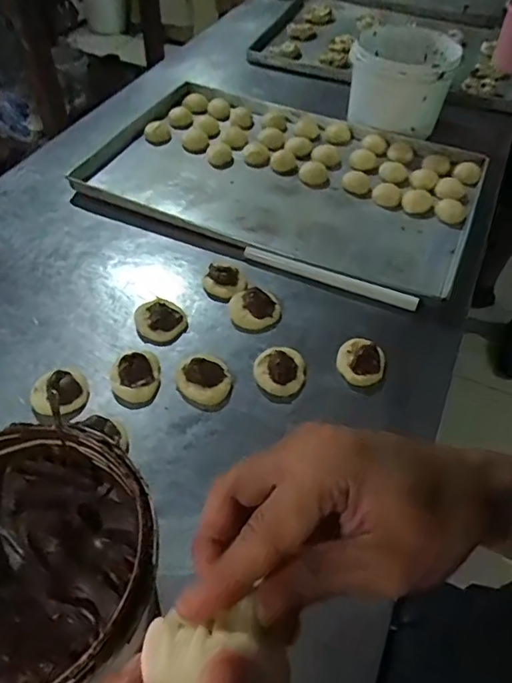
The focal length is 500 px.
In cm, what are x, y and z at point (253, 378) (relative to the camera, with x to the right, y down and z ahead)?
(-0.3, 5.1, 69.3)

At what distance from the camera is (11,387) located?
0.68m

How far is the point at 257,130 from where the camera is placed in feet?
3.73

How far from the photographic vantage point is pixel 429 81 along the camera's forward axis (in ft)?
3.19

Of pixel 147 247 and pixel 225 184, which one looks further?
pixel 225 184

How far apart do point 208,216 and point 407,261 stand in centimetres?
35.5

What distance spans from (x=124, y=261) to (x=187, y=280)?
0.12 m

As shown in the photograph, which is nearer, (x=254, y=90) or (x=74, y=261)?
(x=74, y=261)

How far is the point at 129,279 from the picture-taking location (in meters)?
0.81

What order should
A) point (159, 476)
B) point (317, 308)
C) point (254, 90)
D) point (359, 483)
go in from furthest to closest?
point (254, 90)
point (317, 308)
point (159, 476)
point (359, 483)

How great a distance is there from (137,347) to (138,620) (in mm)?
412

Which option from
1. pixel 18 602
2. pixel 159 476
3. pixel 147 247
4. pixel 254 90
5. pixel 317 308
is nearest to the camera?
pixel 18 602

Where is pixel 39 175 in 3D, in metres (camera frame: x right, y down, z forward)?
(-0.438, -0.336, 1.013)

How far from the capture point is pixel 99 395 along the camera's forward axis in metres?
0.68

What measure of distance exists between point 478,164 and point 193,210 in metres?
0.57

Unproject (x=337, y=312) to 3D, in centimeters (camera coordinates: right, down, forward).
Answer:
(12.4, -4.4, 76.3)

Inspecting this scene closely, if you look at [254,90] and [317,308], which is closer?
[317,308]

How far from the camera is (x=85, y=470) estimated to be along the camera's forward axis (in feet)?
1.59

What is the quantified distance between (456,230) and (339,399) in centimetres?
43.4

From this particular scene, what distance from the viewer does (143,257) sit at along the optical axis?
2.777 ft

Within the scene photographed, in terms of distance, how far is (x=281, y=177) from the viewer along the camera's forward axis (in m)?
0.99

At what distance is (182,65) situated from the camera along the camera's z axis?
1.39m

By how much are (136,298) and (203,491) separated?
0.34m
